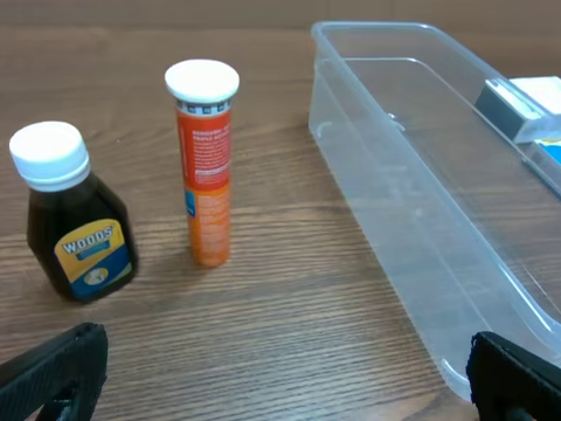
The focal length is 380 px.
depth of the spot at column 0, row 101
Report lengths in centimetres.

That's 37.5 centimetres.

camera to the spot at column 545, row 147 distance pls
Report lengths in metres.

The camera is 0.273 metres from the spot at column 545, row 147.

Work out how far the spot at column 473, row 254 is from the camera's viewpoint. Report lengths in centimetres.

Estimated at 18.8 centimetres.

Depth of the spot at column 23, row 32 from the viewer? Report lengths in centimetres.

Around 48.1 centimetres.

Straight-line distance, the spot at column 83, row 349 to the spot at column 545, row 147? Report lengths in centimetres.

Best guess: 31.3 centimetres.

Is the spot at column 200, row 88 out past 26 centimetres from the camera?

no

